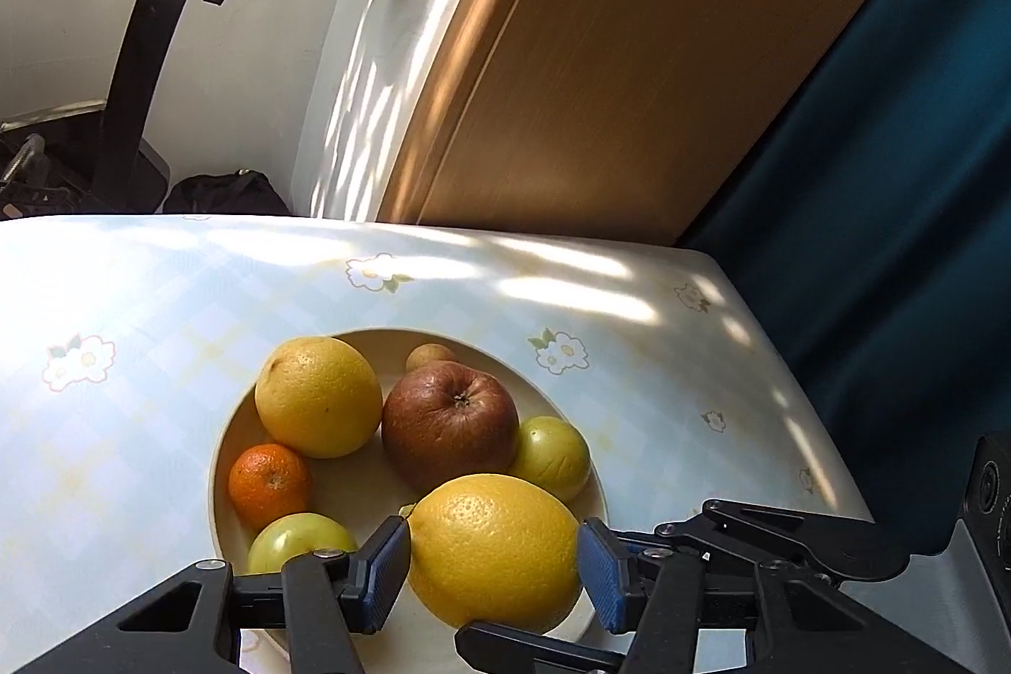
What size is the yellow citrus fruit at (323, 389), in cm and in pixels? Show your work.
Actual size ≈ 5.1 cm
Opposite edges: (294, 448), (346, 344)
Size in the image = sqrt((346 - 294)^2 + (448 - 344)^2) = 116 px
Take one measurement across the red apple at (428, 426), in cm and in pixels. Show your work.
Actual size ≈ 6.4 cm
Opposite edges: (381, 439), (514, 405)
Size in the image = sqrt((514 - 381)^2 + (439 - 405)^2) = 137 px
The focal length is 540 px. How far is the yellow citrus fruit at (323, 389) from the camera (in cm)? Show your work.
Distance = focal length * actual size / size in the image = 540 * 5.1 / 116 = 23.7 cm
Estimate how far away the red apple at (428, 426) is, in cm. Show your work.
Distance = focal length * actual size / size in the image = 540 * 6.4 / 137 = 25.2 cm
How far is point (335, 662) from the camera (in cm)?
6.7
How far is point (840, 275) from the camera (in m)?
0.486
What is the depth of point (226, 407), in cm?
25.4
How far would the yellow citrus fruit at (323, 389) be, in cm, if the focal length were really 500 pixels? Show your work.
Distance = focal length * actual size / size in the image = 500 * 5.1 / 116 = 22.0 cm
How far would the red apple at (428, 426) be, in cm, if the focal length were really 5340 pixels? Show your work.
Distance = focal length * actual size / size in the image = 5340 * 6.4 / 137 = 249.5 cm
